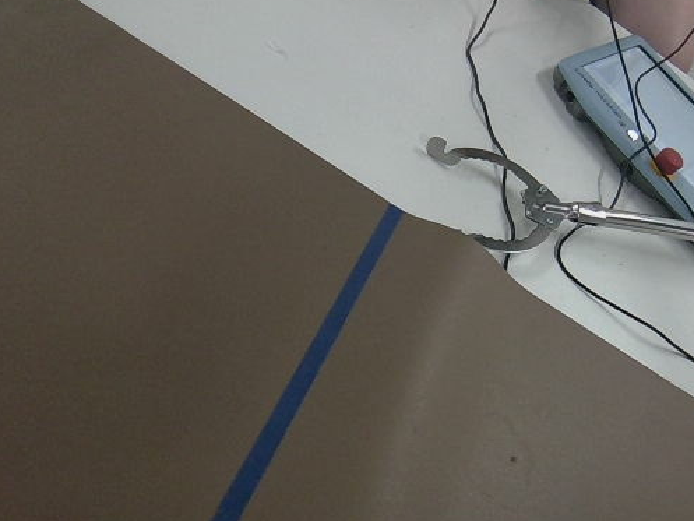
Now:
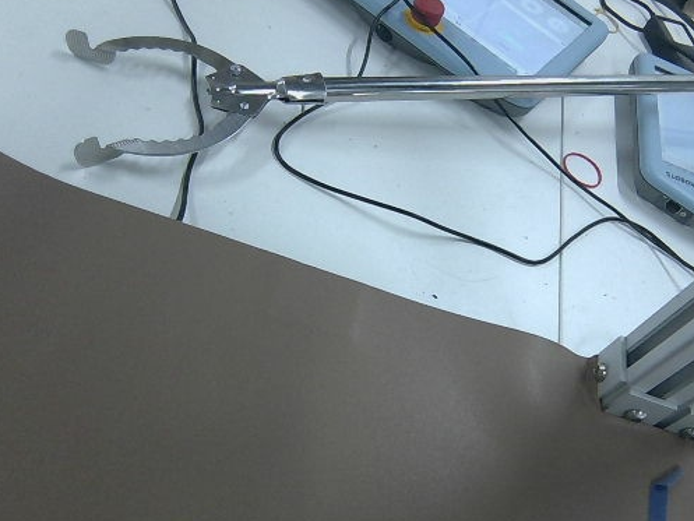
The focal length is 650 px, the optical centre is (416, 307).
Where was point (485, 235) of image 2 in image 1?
out of view
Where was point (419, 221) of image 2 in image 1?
[654, 332]
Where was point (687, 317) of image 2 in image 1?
out of view
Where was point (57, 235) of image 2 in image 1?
[530, 328]
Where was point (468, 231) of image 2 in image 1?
[685, 347]
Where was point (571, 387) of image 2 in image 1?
out of view
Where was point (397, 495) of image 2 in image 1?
out of view
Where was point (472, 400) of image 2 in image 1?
out of view
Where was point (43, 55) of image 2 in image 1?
[409, 149]
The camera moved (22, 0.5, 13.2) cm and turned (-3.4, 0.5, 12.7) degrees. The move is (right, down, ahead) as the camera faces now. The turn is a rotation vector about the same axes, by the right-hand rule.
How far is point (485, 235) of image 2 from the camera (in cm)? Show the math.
Same point in image 1: out of view, so can't triangulate
Estimated depth ~ 52.5 cm
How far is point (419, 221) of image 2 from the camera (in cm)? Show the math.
Same point in image 1: (654, 332)
Lens distortion: small
Corrected for the turn = (654, 332) rotated by (3.4, -0.5, -12.7) degrees = (643, 241)
Shift in x = 643 - 419 = 224 px
Pixels from centre = 643 - 416 = 227 px
Depth = (focal length * move right - pixels from centre * move ahead) / shift = (650 * 22 - 227 * 13.2) / 224 = (14300 - 2996.4) / 224 = 11303.6 / 224 = 50.5 cm
